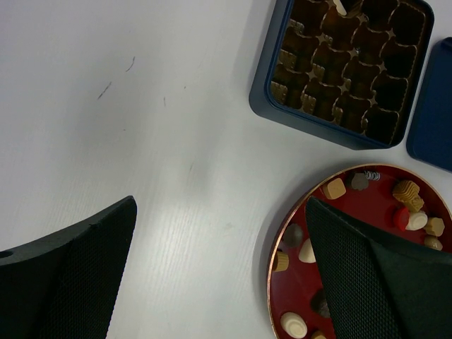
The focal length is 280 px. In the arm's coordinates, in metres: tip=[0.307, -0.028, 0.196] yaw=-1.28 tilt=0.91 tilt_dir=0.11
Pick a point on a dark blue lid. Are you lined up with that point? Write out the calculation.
Dark blue lid: at (429, 144)
Going straight down, the gripper lands at: (185, 187)
Error right in the image ≈ 0.356 m
Error up in the image ≈ 0.062 m
Image right, in the arm's axes = (cos(yaw), sin(yaw)) = (cos(-1.28), sin(-1.28)) = (0.287, -0.958)
Image up, in the arm's axes = (-sin(yaw), cos(yaw)) = (0.958, 0.287)
Move = error right · image right + error up · image up = 0.356 · (0.287, -0.958) + 0.062 · (0.958, 0.287) = (0.162, -0.323) m
Target = tip + move = (0.307, -0.028) + (0.162, -0.323) = (0.469, -0.351) m
Length of the move = √(0.162² + (-0.323)²) = 0.361 m
Lined up (within 0.02 m)? 0.361 ≥ 0.02, so no
